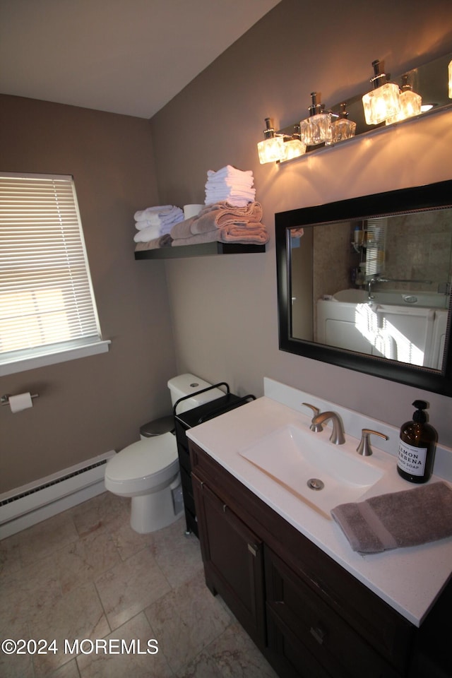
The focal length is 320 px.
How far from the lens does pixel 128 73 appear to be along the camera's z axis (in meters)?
1.55

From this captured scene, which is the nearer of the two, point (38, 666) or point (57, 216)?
point (38, 666)

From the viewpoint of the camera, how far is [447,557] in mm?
743

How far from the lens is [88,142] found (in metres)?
1.91

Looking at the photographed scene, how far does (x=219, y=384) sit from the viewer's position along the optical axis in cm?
188

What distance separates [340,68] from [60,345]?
2007 millimetres

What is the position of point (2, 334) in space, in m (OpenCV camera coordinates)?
(-1.31, -0.03, 1.87)

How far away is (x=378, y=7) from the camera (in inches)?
35.2

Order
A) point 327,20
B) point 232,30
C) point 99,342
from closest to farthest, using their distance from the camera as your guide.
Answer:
point 327,20
point 232,30
point 99,342

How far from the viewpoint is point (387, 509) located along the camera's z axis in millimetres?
837

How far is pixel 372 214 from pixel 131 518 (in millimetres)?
2119

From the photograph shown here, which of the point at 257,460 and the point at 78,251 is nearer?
the point at 257,460

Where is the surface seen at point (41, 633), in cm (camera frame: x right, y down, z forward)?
(-85, 136, 147)

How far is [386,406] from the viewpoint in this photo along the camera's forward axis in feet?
3.66

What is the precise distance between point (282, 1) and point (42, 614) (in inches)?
110

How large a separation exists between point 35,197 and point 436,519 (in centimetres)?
231

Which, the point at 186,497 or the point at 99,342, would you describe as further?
the point at 99,342

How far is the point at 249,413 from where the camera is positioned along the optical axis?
1472 millimetres

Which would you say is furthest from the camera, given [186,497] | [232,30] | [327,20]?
[186,497]

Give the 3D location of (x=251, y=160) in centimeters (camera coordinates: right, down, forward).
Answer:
(11, -79, 142)

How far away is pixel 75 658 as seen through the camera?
1.37 meters

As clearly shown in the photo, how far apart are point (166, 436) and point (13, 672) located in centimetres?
120

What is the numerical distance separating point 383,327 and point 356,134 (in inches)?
24.2
